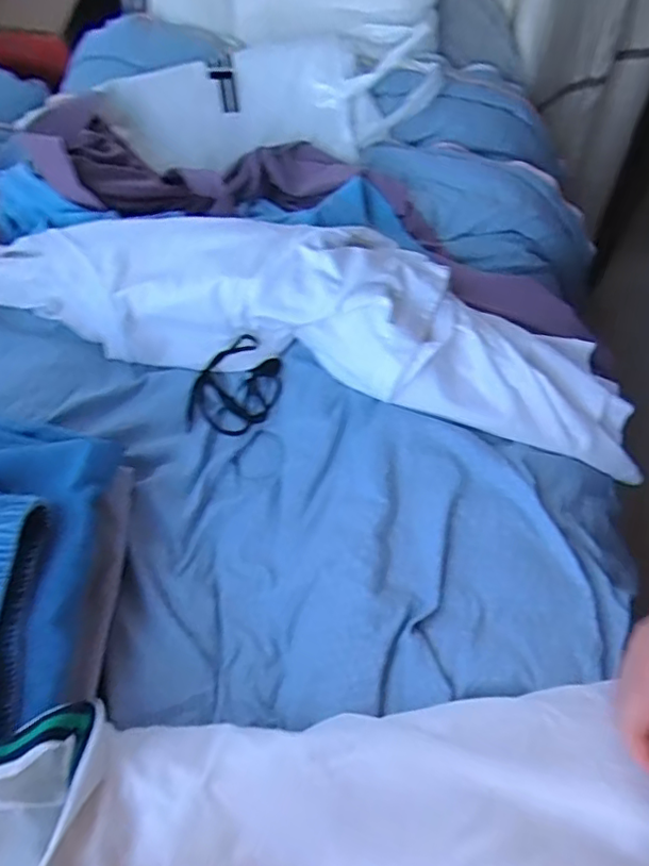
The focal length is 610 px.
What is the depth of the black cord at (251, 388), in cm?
59.0
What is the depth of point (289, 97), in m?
0.675
